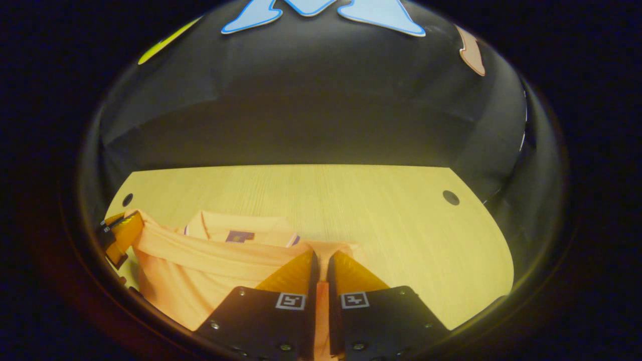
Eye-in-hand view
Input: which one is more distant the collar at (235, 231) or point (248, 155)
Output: Point (248, 155).
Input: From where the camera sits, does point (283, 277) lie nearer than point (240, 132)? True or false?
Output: True.
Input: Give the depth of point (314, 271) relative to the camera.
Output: About 0.106 metres.
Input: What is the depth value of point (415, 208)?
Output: About 0.267 metres.
